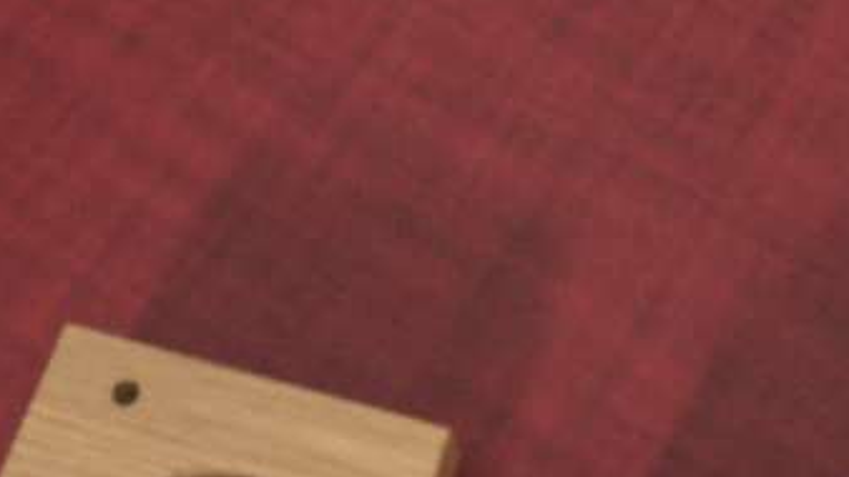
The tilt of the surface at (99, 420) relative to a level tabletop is 0°.
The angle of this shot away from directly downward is 22°.
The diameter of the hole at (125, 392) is 5 mm.
